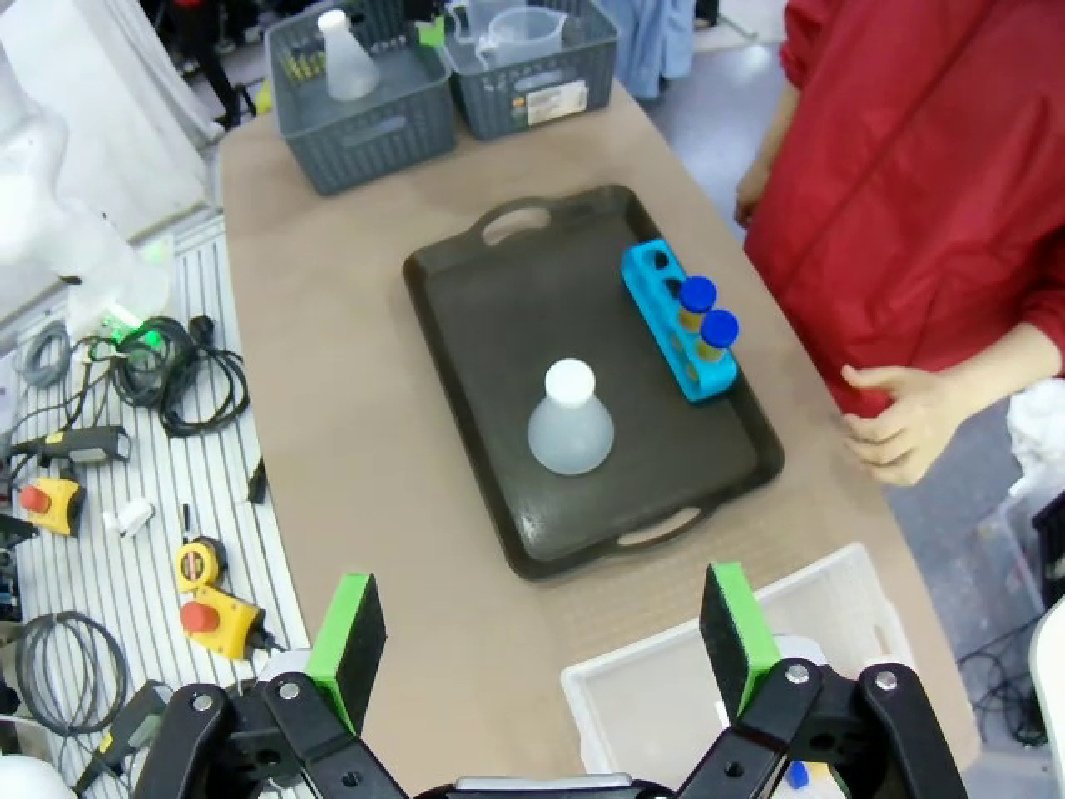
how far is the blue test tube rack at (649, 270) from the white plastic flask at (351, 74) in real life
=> 55.1 cm
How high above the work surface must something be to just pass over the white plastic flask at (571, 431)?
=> 14.7 cm
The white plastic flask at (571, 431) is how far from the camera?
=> 51.7 cm
